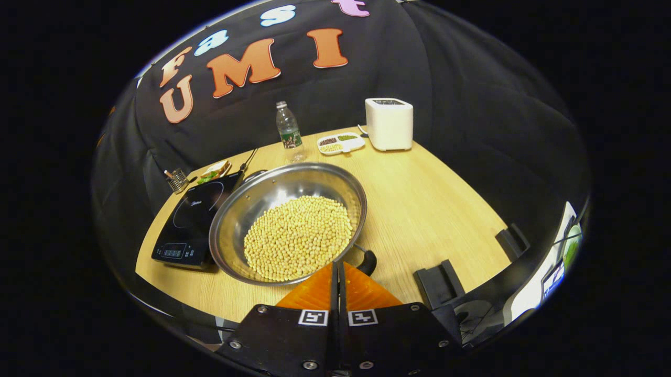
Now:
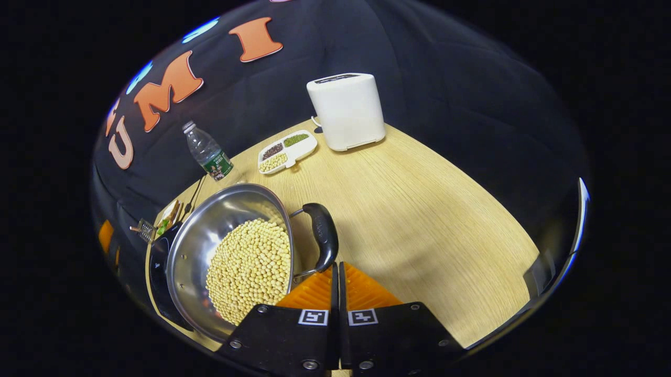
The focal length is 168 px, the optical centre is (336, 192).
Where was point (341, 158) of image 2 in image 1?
[380, 155]
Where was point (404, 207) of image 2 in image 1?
[415, 183]
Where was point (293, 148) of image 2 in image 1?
[346, 142]
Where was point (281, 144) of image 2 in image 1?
[335, 138]
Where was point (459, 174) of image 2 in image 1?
[452, 174]
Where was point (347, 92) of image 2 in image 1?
[394, 114]
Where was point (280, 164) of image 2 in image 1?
[337, 150]
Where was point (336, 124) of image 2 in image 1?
[382, 132]
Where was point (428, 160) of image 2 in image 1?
[434, 164]
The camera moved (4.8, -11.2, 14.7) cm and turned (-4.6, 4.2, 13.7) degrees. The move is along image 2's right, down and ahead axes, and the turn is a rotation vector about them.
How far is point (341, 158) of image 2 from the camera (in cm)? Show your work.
Same point in image 1: (380, 155)
Lens distortion: too large to triangulate
Depth ≈ 32.0 cm
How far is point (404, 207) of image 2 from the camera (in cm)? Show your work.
Same point in image 1: (415, 183)
Lens distortion: too large to triangulate
Depth ≈ 20.7 cm
